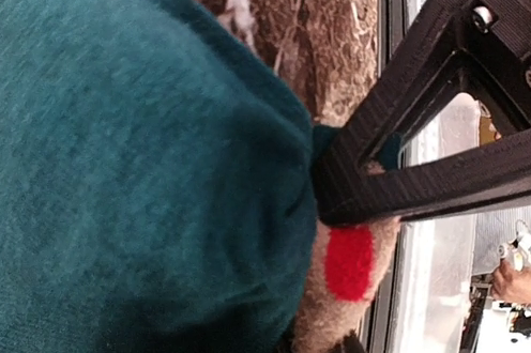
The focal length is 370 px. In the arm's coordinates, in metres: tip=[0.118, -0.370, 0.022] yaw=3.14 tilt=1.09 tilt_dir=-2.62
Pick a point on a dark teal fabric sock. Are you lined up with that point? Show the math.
Dark teal fabric sock: pixel (142, 201)
Where the gripper would land if lowered straight down: (278, 324)
Offset right in the image ≈ -0.044 m
Offset up in the image ≈ 0.040 m
Image right, in the arm's axes = (cos(yaw), sin(yaw)) = (cos(3.14), sin(3.14)) = (-1.000, 0.002)
Image up, in the arm's axes = (-sin(yaw), cos(yaw)) = (-0.002, -1.000)
Move = offset right * image right + offset up * image up = -0.044 * (-1.000, 0.002) + 0.040 * (-0.002, -1.000) = (0.044, -0.040) m
Target = tip + move = (0.118, -0.370) + (0.044, -0.040) = (0.162, -0.410) m
Length of the move = sqrt(0.044^2 + (-0.040)^2) = 0.059 m
Lined up (within 0.02 m)? 0.059 >= 0.02, so no
